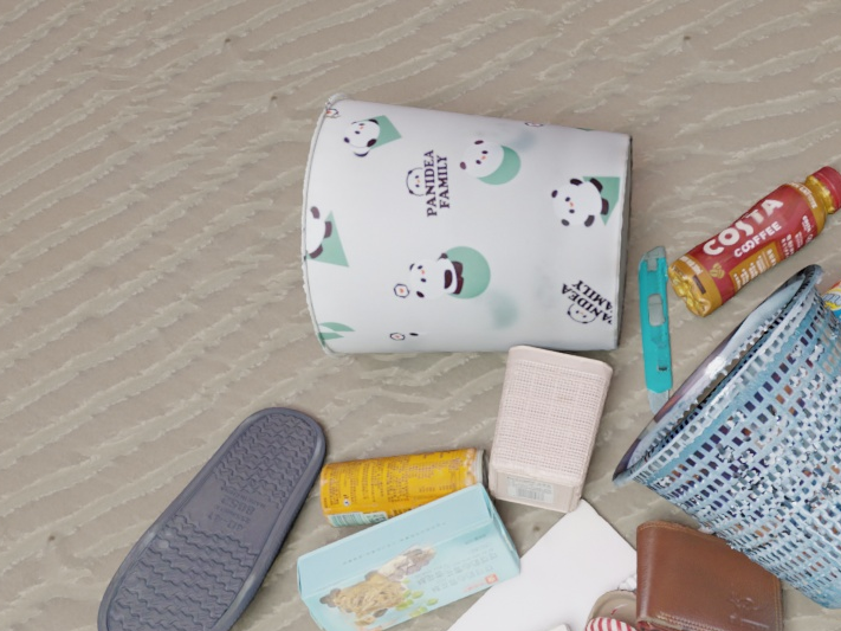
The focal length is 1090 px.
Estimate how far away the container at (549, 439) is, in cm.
92.0
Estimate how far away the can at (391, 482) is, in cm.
95.3
